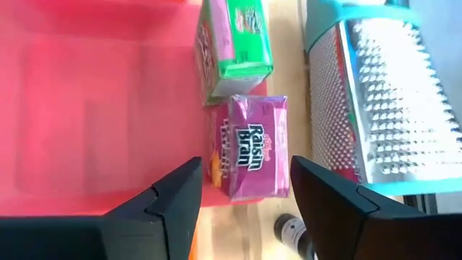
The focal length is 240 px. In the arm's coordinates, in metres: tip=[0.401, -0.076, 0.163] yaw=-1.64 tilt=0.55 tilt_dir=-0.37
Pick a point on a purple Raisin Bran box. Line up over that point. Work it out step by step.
Purple Raisin Bran box: pixel (252, 145)
Where the gripper would land: (233, 167)
Gap right in the image ≈ 0.012 m
Gap up in the image ≈ 0.015 m
Image right, in the arm's axes = (cos(yaw), sin(yaw)) = (cos(-1.64), sin(-1.64)) = (-0.069, -0.998)
Image up, in the arm's axes = (-sin(yaw), cos(yaw)) = (0.998, -0.069)
Move = gap right * image right + gap up * image up = 0.012 * (-0.069, -0.998) + 0.015 * (0.998, -0.069) = (0.014, -0.013) m
New position = tip + move = (0.401, -0.076) + (0.014, -0.013) = (0.415, -0.089) m
Distance to move = sqrt(0.014^2 + (-0.013)^2) = 0.019 m
Lined up to begin with (within 0.02 m)? 0.019 < 0.02, so yes
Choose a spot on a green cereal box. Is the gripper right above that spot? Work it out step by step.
Green cereal box: pixel (234, 46)
Where the gripper would land: (233, 167)
Gap right in the image ≈ -0.001 m
Gap up in the image ≈ 0.082 m
Image right, in the arm's axes = (cos(yaw), sin(yaw)) = (cos(-1.64), sin(-1.64)) = (-0.069, -0.998)
Image up, in the arm's axes = (-sin(yaw), cos(yaw)) = (0.998, -0.069)
Move = gap right * image right + gap up * image up = -0.001 * (-0.069, -0.998) + 0.082 * (0.998, -0.069) = (0.082, -0.005) m
New position = tip + move = (0.401, -0.076) + (0.082, -0.005) = (0.483, -0.081) m
Distance to move = sqrt(0.082^2 + (-0.005)^2) = 0.082 m
Lined up (within 0.02 m)? 0.082 >= 0.02, so no
